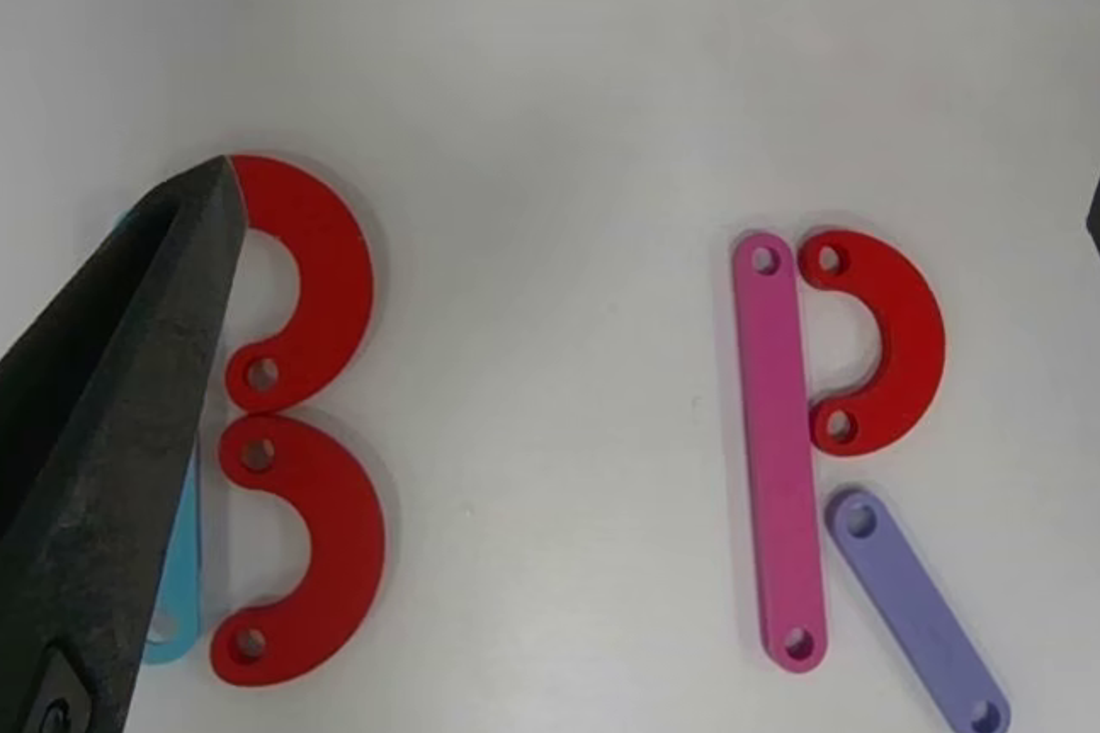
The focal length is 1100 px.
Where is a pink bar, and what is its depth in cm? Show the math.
Pixel: (764, 272)
Edges: (761, 232), (796, 671)
Size in the image = √((796 − 761)² + (671 − 232)²) = 440 px
True size ≈ 13.2 cm
Distance = focal length × true size ÷ size in the image = 1100 × 13.2 ÷ 440 = 33.0 cm
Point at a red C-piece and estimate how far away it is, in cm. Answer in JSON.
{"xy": [854, 264], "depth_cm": 34.2}
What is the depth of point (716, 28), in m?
0.35
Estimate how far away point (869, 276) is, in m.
0.34
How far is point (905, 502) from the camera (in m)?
0.34
